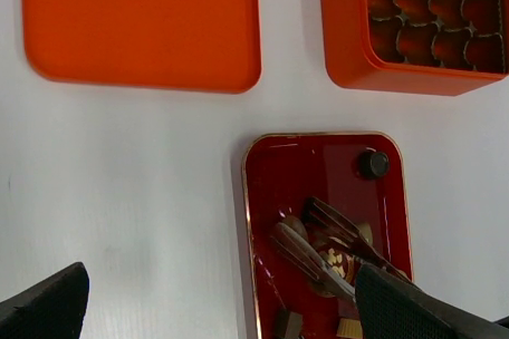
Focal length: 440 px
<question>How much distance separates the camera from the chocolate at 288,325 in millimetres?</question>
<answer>Roughly 363 mm.</answer>
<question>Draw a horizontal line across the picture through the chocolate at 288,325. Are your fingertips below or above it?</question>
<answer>In the picture, the fingertips are above the chocolate at 288,325.</answer>
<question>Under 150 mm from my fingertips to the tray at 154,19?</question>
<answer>No</answer>
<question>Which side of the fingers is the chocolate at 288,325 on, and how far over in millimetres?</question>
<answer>From here, 52 mm right.</answer>
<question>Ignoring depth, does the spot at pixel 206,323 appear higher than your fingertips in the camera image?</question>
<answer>No.</answer>
